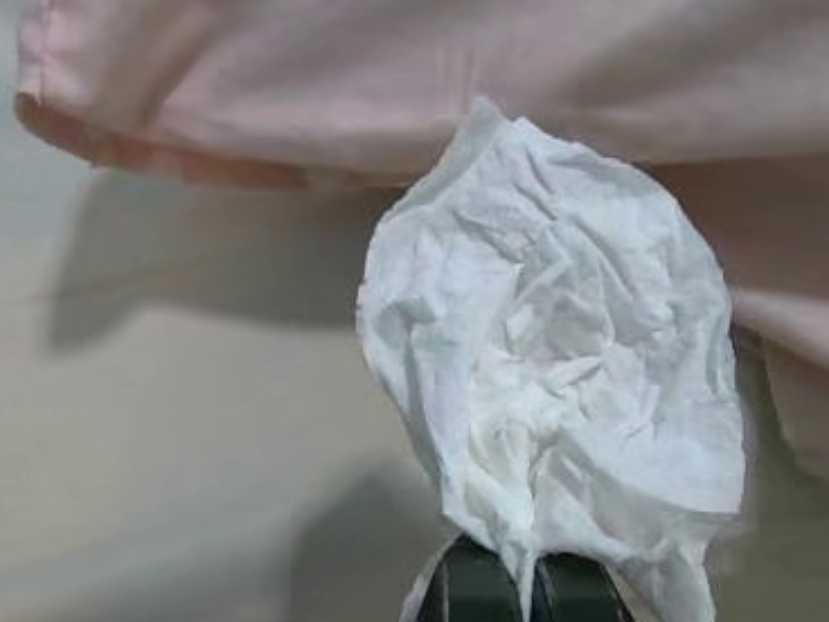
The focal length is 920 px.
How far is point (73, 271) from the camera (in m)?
0.243
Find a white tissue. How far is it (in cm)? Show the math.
Position in the image: (548, 303)
Edge pixels: (359, 329), (737, 401)
Size in pixels = sqrt((737 - 359)^2 + (401 - 329)^2) = 385 px
Physical size ≈ 4.8 cm
Distance = focal length * physical size / size in pixels = 920 * 4.8 / 385 = 11.5 cm
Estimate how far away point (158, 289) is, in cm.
23.7
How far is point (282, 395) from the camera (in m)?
0.214
